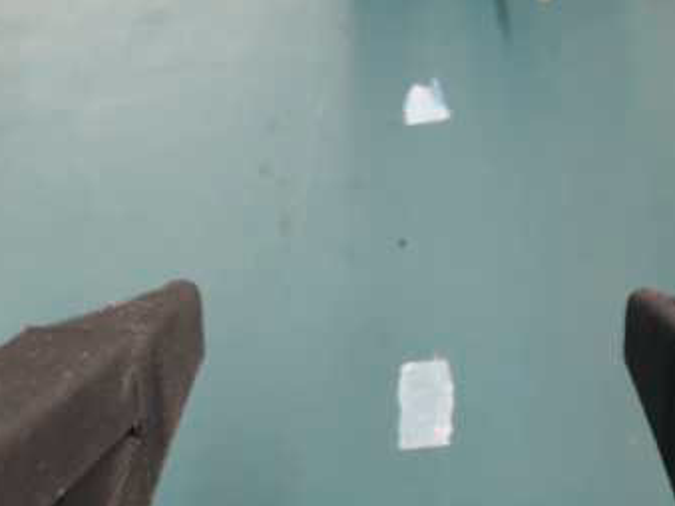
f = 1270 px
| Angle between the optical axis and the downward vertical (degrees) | 32 |
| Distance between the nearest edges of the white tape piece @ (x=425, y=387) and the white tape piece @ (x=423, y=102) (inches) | 2.3 |
